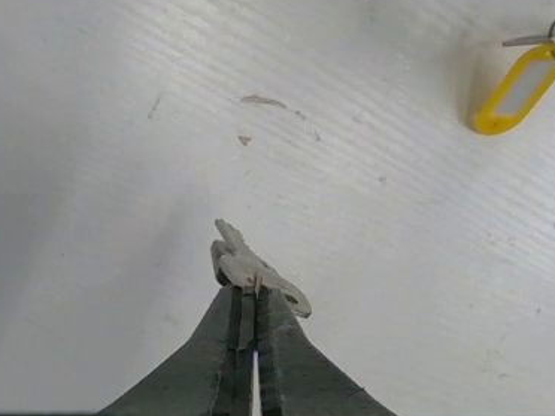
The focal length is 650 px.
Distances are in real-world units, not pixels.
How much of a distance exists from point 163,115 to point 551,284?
0.194 m

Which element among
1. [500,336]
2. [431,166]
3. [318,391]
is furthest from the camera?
[500,336]

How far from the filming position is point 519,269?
297 millimetres

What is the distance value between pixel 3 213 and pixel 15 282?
2.7 centimetres

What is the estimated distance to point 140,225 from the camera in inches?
9.95

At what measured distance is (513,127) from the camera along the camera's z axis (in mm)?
280

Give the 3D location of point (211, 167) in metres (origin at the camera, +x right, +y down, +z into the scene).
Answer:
(-0.026, -0.016, 0.254)

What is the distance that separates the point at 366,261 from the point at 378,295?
18 millimetres

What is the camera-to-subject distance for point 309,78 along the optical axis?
254mm

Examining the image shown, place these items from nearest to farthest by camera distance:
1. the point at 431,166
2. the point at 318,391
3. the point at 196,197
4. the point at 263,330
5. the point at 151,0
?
the point at 318,391 → the point at 263,330 → the point at 151,0 → the point at 196,197 → the point at 431,166

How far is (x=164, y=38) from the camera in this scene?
0.782 feet

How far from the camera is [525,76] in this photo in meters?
0.273

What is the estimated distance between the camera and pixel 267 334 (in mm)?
110

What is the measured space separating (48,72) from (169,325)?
10.9cm

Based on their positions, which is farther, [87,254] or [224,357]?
[87,254]

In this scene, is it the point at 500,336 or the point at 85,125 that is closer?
the point at 85,125

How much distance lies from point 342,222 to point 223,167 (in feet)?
0.183

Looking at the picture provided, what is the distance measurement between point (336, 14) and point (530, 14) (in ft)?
0.274

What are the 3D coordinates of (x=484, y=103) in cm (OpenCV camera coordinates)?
(8.6, -4.3, 27.3)

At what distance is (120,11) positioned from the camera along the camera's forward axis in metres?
0.233

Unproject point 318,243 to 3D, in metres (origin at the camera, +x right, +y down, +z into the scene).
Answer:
(0.017, 0.015, 0.271)

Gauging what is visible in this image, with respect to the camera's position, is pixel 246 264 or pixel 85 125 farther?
pixel 85 125

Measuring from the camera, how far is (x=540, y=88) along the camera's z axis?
276mm
